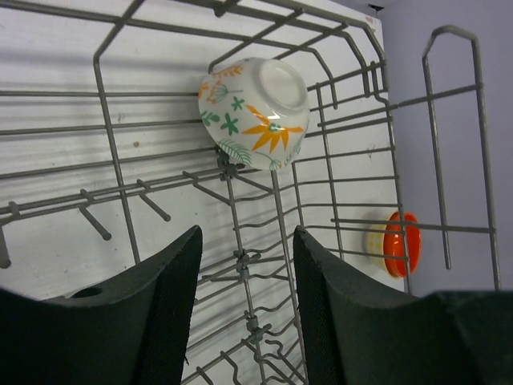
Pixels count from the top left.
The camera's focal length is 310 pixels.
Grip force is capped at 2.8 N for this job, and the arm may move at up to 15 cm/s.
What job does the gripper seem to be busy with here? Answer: Handling dishes in a wire rack
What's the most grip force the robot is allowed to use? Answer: 2.8 N
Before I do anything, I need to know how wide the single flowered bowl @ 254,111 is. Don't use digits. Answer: eleven centimetres
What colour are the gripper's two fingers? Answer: The gripper's fingers are black.
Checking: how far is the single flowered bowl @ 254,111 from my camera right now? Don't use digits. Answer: twenty-seven centimetres
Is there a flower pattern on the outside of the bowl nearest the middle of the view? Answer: Yes, there is.
